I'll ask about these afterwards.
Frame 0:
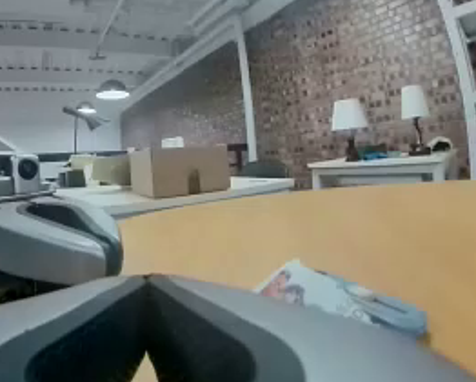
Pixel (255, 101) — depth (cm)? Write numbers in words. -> three hundred three centimetres
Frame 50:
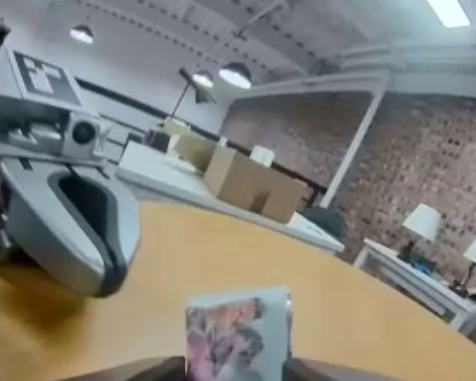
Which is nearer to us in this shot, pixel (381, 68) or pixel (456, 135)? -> pixel (456, 135)
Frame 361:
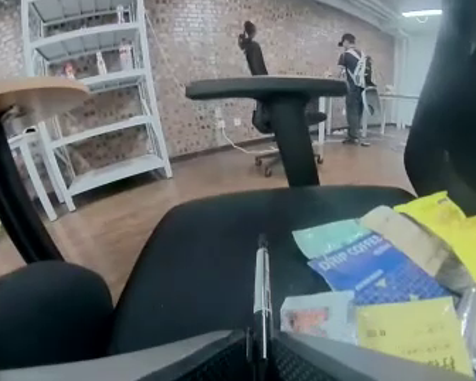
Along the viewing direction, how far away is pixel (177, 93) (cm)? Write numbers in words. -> two hundred thirty-five centimetres
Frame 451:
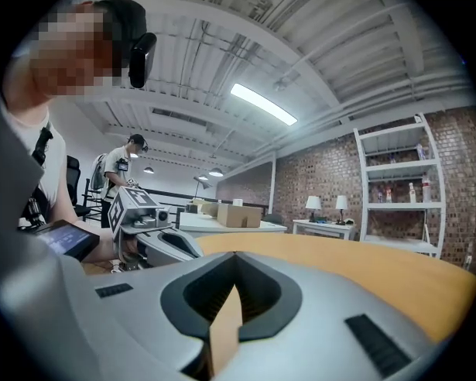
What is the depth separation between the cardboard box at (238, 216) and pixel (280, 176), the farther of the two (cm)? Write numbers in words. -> two hundred twenty-three centimetres
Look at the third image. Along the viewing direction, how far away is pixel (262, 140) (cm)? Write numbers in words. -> three hundred centimetres
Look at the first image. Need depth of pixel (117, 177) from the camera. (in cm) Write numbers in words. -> eighty-eight centimetres
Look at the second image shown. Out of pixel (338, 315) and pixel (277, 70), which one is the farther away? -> pixel (277, 70)
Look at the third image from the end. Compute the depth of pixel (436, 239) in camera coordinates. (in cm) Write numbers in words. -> one hundred seventy-four centimetres
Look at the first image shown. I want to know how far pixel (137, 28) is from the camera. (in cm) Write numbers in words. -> three hundred twenty-eight centimetres
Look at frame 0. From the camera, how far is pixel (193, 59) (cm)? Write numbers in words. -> three hundred sixty-seven centimetres
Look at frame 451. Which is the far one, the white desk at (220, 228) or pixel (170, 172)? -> pixel (170, 172)
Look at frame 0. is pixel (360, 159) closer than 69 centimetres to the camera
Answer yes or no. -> no
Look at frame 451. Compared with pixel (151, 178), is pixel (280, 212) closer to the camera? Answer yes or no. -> yes
